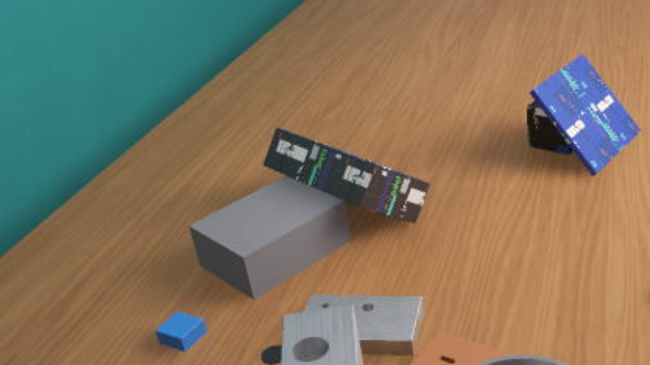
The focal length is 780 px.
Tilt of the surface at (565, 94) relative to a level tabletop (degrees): 49
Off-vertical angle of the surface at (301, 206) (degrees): 90
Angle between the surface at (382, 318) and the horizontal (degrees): 0
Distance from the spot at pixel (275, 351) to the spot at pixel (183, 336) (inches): 2.8
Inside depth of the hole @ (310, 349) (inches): 0.6
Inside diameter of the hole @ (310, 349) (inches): 0.9
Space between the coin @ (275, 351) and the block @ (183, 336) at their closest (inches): 2.3
